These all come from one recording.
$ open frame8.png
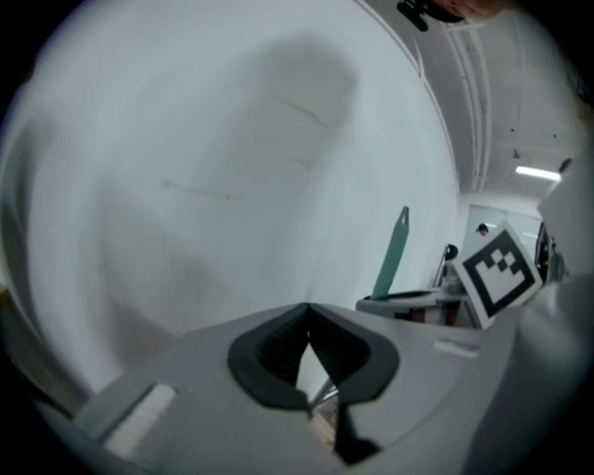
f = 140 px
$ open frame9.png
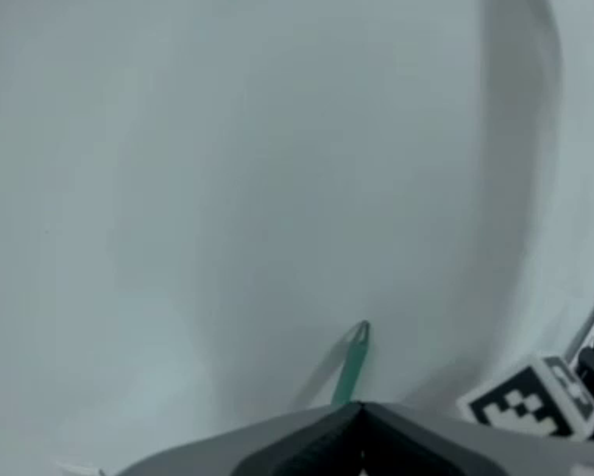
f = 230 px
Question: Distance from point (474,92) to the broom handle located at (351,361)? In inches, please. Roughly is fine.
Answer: Approximately 13 inches.

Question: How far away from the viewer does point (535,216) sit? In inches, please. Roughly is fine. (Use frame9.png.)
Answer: It's 10 inches away.

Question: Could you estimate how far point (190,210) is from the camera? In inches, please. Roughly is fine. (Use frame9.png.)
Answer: Roughly 7 inches from the viewpoint.

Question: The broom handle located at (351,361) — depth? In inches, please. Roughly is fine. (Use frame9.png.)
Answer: The broom handle located at (351,361) sits about 9 inches away.

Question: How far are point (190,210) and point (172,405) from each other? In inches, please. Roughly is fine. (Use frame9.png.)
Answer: Roughly 8 inches in a straight line.

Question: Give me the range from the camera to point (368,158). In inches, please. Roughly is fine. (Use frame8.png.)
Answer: The camera is 11 inches from point (368,158).

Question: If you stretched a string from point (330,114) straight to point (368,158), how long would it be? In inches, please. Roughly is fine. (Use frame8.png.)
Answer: About 5 inches, straight-line.

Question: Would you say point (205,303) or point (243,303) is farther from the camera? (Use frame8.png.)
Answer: Point (243,303) is the farther one.

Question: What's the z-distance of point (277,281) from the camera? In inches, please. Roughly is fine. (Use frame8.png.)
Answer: Approximately 9 inches.

